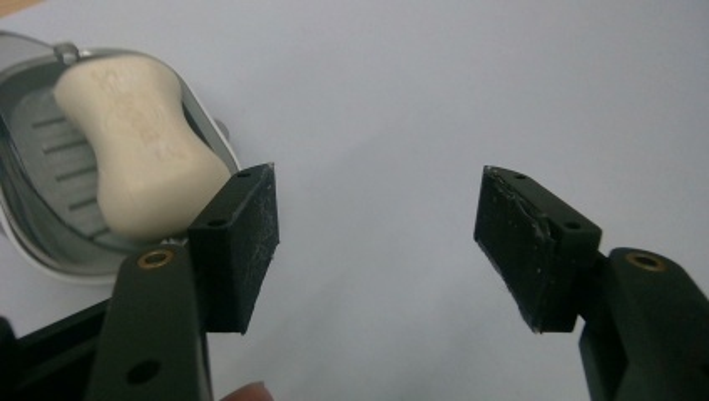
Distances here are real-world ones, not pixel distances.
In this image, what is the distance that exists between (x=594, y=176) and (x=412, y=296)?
0.136m

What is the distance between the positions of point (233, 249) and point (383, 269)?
0.123m

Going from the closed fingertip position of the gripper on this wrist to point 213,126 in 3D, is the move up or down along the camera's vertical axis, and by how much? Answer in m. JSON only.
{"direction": "up", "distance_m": 0.036}

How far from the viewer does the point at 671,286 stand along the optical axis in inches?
2.55

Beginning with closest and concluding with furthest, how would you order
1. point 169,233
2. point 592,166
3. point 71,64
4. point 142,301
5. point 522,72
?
point 142,301, point 169,233, point 71,64, point 592,166, point 522,72

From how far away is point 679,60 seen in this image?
0.836 feet

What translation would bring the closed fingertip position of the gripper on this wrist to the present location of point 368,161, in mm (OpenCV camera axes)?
(3, -18, 105)

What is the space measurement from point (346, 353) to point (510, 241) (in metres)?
0.112

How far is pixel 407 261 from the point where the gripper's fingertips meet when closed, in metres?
0.095

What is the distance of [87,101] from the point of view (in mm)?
153

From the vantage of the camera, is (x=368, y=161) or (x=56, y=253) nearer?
(x=56, y=253)

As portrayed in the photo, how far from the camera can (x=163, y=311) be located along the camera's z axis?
60 millimetres

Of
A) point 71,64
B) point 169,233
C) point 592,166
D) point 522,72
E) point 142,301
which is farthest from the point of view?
point 522,72

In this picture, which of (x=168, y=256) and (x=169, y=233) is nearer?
(x=168, y=256)

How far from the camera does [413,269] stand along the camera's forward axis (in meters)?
0.191

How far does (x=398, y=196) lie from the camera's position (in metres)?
0.205

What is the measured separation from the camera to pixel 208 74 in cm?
22.9

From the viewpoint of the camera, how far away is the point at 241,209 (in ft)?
0.270

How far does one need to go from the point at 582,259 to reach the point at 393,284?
120 millimetres

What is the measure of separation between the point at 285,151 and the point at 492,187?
0.138 m

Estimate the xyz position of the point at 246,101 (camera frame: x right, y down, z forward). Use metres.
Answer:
(-0.066, -0.061, 0.223)

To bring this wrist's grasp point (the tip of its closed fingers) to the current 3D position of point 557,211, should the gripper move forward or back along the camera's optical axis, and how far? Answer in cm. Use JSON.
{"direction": "back", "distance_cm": 2.8}

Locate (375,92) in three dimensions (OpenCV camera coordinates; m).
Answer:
(0.013, -0.069, 0.231)

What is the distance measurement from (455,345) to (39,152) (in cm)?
21.5

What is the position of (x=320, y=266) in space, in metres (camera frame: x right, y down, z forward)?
(-0.018, 0.034, 0.189)

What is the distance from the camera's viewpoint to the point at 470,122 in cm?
22.6

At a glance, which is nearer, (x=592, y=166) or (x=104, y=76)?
(x=104, y=76)
